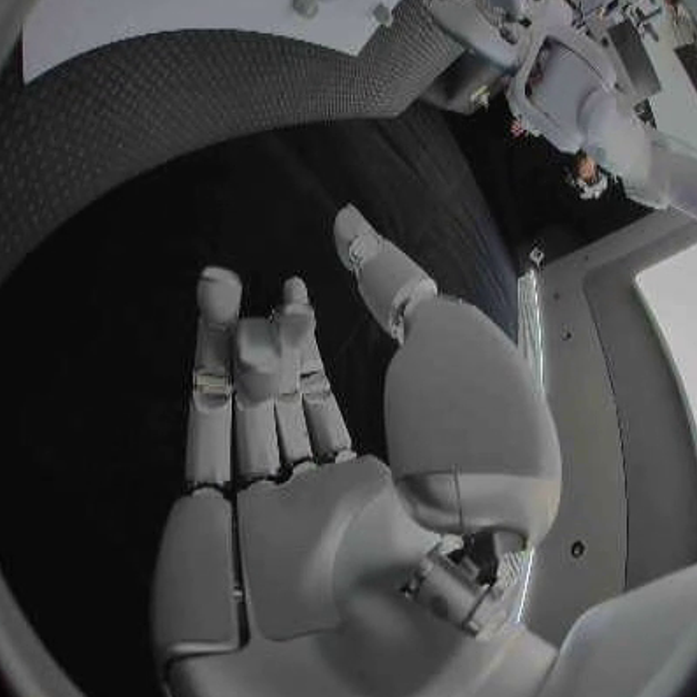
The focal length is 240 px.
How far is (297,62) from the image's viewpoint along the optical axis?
20.4 cm

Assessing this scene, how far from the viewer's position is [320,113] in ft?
1.15

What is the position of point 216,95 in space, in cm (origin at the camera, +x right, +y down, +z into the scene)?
(-14.1, -20.6, 16.7)

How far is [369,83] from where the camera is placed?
35.2 centimetres

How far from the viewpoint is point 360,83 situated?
0.33 m

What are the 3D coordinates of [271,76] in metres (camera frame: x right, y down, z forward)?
(-0.095, -0.255, 0.197)

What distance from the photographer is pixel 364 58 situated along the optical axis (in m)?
0.27

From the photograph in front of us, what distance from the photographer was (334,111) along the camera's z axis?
1.247ft

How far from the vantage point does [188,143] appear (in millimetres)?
192

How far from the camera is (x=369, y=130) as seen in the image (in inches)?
49.83

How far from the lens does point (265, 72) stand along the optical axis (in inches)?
7.37
